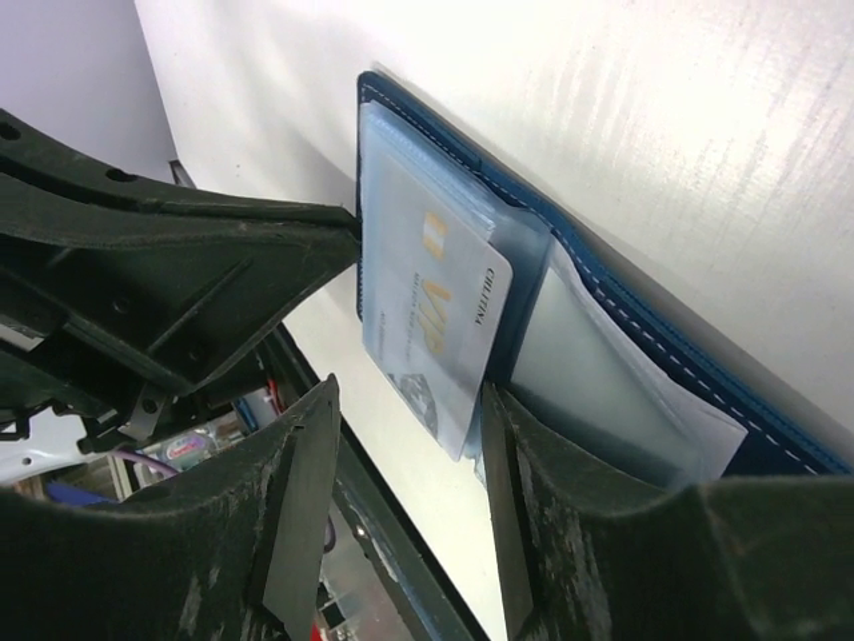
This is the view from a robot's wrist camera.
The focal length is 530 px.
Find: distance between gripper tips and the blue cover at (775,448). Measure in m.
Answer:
0.091
